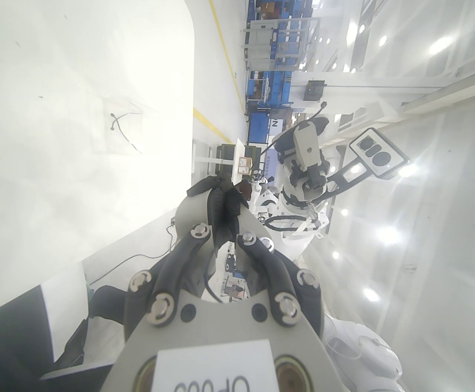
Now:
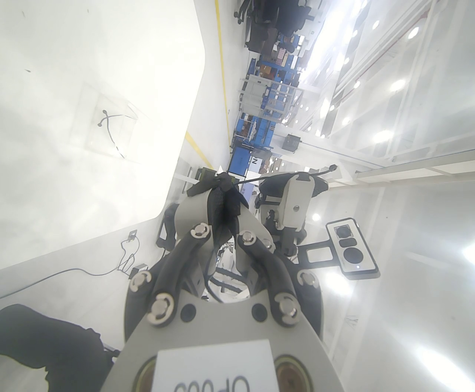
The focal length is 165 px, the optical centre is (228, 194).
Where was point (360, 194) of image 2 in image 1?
[410, 130]
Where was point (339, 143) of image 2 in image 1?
[376, 73]
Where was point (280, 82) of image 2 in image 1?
[289, 18]
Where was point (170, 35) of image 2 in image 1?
[148, 10]
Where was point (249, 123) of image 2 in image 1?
[261, 81]
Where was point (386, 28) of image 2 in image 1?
out of view
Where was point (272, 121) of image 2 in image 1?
[288, 71]
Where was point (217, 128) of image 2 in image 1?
[227, 99]
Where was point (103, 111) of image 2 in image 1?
[111, 115]
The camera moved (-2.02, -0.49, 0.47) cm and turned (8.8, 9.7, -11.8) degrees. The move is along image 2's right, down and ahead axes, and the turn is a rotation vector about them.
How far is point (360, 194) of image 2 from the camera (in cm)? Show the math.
Same point in image 1: (410, 130)
Lens distortion: small
Corrected for the turn = (410, 130) rotated by (-8.8, -9.7, 11.8) degrees = (359, 194)
Shift in x = 359 − 360 = -1 px, too small to triangulate
Depth ≈ 463.8 cm
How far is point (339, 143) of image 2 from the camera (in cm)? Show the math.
Same point in image 1: (376, 73)
Lens distortion: small
Corrected for the turn = (376, 73) rotated by (-8.8, -9.7, 11.8) degrees = (338, 143)
Shift in x = 338 − 339 = -1 px, too small to triangulate
Depth ≈ 531.1 cm
